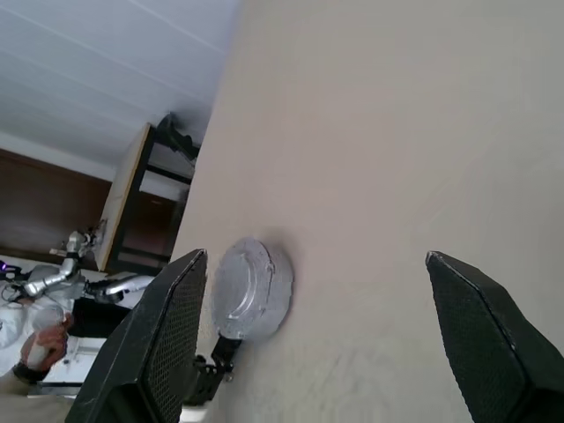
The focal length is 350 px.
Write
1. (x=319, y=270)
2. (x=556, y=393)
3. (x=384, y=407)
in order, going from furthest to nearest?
(x=319, y=270), (x=384, y=407), (x=556, y=393)

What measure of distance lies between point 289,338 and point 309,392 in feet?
0.147

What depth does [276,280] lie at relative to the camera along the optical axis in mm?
296

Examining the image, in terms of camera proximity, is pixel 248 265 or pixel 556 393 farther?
pixel 248 265

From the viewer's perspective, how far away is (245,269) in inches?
12.18

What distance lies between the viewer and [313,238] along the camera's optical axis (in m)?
0.290

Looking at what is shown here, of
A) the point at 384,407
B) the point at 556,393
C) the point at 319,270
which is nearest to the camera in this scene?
the point at 556,393

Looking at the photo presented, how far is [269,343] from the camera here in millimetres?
303

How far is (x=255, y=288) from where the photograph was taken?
0.293 meters

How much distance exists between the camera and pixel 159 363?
6.7 centimetres

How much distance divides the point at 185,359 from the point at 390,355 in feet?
0.517

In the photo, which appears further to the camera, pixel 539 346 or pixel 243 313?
pixel 243 313

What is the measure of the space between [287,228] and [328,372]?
0.131 meters

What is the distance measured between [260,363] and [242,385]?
0.111 ft

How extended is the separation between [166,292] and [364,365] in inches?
7.03

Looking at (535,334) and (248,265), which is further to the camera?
(248,265)

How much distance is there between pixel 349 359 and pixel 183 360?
0.580ft

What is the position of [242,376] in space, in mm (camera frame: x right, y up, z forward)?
(-32, -160, 322)

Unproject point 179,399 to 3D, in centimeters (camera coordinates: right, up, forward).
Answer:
(-2.2, -4.3, 7.5)

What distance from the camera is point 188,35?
897mm

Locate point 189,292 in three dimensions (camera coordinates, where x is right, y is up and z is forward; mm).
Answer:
(-23, -22, 89)

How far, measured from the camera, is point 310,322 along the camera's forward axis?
0.267 meters

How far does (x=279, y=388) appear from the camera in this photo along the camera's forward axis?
277 millimetres
